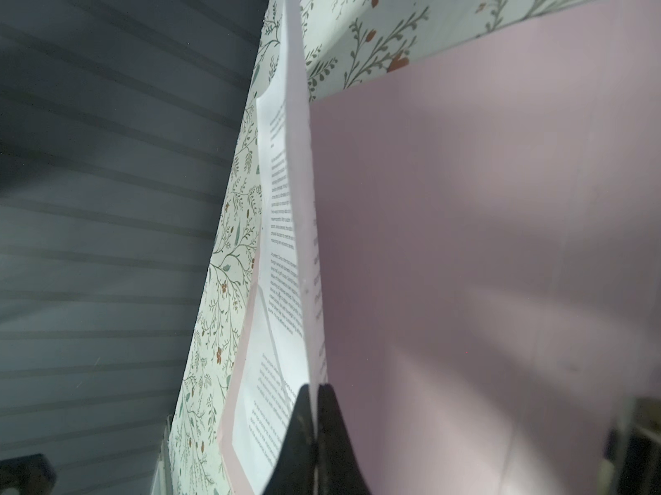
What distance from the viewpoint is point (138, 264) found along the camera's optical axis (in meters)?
0.40

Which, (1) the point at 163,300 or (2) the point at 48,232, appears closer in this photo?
(2) the point at 48,232

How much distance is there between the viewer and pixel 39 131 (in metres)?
0.31

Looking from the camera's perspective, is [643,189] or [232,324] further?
[232,324]

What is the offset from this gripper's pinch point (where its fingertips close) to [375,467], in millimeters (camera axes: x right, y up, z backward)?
(26, -49, -39)

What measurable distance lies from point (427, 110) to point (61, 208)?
1.438 feet

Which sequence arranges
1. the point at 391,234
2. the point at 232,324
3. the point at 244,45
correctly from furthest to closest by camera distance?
the point at 244,45, the point at 232,324, the point at 391,234

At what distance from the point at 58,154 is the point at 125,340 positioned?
0.27 metres

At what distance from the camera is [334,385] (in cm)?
16.5

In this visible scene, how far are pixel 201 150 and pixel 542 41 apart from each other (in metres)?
0.41

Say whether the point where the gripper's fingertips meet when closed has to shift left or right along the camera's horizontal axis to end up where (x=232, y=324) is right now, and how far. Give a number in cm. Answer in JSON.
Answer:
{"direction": "left", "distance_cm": 10.5}

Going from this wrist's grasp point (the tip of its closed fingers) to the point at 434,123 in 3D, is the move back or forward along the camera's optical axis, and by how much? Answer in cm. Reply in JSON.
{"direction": "forward", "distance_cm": 3.9}

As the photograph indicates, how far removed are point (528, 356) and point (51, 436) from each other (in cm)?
62.8

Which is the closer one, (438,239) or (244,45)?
(438,239)

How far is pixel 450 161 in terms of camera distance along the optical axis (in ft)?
0.41

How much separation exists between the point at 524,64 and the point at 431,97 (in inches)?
1.57

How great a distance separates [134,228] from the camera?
388mm

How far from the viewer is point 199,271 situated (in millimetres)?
457

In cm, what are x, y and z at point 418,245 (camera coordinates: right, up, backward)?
(4.1, 0.1, -13.2)

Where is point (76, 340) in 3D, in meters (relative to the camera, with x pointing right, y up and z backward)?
(-0.370, -0.127, -0.389)

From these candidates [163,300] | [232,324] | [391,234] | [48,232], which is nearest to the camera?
[391,234]

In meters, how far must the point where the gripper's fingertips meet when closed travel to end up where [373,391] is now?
0.06

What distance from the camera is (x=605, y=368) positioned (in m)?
0.08

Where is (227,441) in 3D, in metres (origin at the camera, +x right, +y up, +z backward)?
(-0.102, -0.179, -0.274)

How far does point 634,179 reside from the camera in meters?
0.08

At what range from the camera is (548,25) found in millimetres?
102

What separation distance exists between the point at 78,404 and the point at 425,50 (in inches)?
24.03
